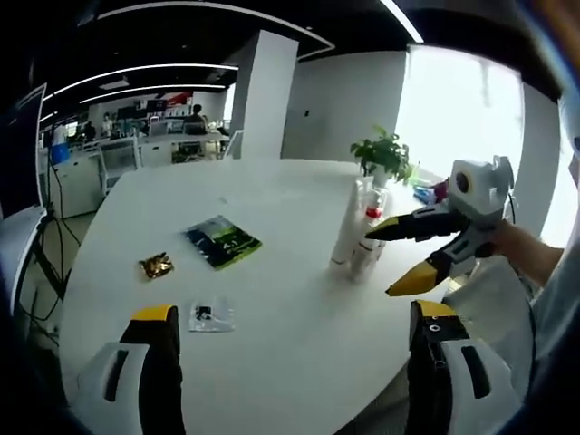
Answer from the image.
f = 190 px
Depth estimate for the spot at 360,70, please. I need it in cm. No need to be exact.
I'd say 226 centimeters.
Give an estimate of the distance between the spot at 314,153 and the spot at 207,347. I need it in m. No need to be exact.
Estimated: 3.42 meters.
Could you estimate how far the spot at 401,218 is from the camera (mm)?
219 millimeters or so.
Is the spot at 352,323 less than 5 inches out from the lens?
no
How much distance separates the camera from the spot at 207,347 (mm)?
Close to 184 millimeters.
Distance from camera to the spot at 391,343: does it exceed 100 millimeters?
yes
